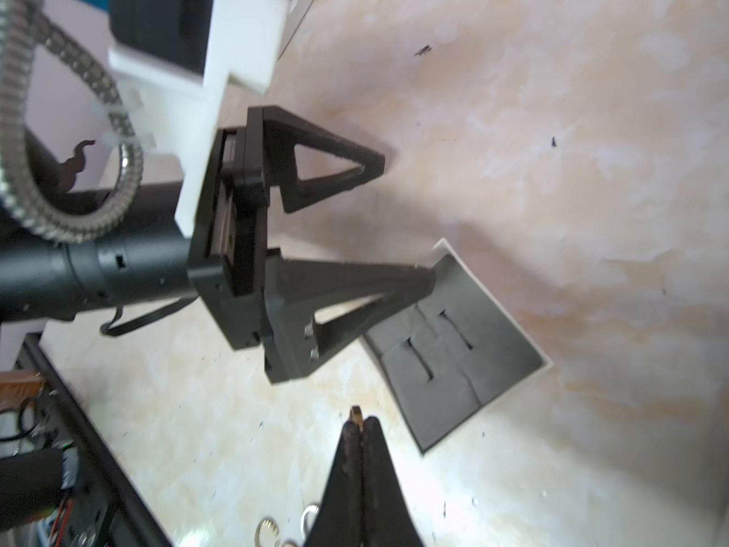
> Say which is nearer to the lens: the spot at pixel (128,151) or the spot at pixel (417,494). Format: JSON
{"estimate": "spot at pixel (128,151)"}
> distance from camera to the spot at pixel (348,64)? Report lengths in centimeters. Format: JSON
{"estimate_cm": 26.7}
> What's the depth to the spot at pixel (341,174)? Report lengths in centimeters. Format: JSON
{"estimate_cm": 21.8}
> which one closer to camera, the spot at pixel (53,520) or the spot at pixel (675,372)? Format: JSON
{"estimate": "spot at pixel (675,372)"}
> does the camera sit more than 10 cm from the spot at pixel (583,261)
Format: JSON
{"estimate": true}
